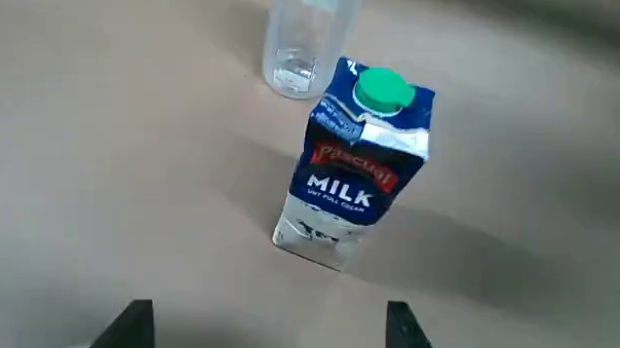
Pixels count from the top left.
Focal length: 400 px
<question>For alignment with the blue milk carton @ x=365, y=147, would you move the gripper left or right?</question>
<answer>Right</answer>
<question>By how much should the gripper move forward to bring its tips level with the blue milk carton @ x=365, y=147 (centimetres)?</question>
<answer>8 centimetres</answer>
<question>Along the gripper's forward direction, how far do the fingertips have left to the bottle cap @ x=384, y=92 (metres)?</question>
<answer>0.10 metres</answer>
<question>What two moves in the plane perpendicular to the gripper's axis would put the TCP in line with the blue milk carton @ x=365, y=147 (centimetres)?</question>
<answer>Right: 5 centimetres and up: 6 centimetres</answer>
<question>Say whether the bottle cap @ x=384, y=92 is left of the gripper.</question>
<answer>No</answer>
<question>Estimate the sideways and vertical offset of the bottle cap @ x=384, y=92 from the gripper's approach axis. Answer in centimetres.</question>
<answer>Right: 6 centimetres and up: 9 centimetres</answer>
